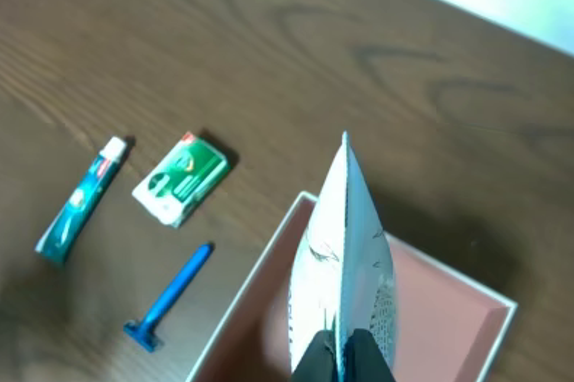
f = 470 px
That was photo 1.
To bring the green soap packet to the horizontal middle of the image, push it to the right.
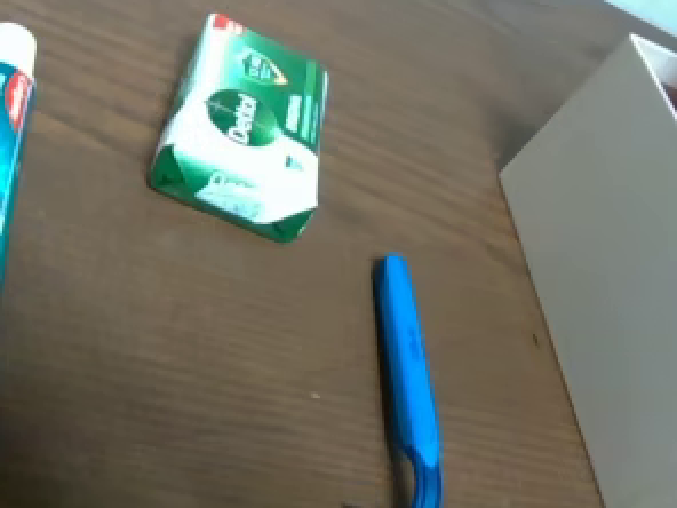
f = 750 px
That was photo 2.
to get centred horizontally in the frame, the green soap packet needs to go right.
